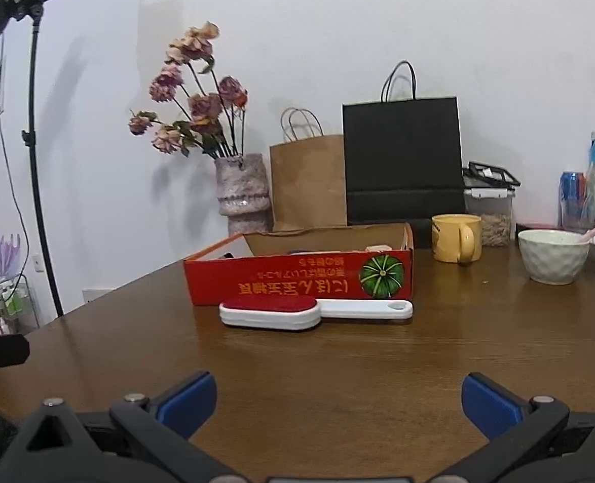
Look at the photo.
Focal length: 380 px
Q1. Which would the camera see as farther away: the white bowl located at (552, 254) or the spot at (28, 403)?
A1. The white bowl located at (552, 254).

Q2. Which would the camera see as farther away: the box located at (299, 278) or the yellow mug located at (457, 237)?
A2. The yellow mug.

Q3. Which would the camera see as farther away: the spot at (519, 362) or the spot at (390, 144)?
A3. The spot at (390, 144).

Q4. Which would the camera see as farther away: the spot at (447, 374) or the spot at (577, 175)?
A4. The spot at (577, 175).

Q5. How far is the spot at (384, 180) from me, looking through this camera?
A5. 78.7 cm.

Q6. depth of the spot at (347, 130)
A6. 80.2 cm.

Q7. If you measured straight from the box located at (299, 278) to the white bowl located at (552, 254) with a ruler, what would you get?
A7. 35.9 cm.

